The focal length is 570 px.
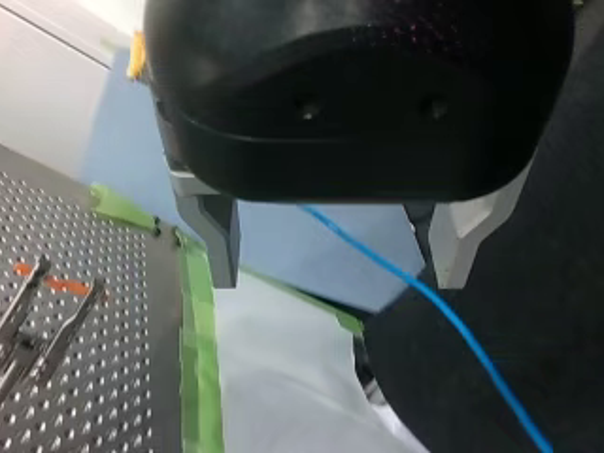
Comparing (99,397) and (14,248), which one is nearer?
(99,397)

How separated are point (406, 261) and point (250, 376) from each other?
563 millimetres

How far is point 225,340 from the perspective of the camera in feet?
2.01

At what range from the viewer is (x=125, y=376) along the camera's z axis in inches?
18.40

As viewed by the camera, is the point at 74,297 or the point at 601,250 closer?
the point at 74,297

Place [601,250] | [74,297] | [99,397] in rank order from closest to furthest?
[99,397]
[74,297]
[601,250]

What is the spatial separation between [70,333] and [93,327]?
0.24m

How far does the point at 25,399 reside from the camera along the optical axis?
0.39 meters

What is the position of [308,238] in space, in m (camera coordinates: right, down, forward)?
(0.011, 0.021, 0.960)

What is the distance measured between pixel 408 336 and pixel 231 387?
0.33 m

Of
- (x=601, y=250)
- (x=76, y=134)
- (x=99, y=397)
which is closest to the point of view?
(x=99, y=397)

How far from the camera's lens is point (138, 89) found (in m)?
0.99

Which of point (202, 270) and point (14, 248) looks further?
point (202, 270)

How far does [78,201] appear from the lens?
658mm

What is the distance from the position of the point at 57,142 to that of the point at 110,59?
1.008 ft

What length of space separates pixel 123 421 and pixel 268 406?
18.0 centimetres

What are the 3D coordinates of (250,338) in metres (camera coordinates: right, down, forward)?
(-0.059, 0.129, 0.651)

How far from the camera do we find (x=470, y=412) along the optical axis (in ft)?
2.32

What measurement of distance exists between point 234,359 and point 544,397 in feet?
1.19

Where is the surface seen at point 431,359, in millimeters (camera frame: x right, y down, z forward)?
(170, 175, 751)

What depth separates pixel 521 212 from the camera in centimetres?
73.0

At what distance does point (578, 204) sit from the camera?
2.247 feet

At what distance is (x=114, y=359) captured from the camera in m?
0.48
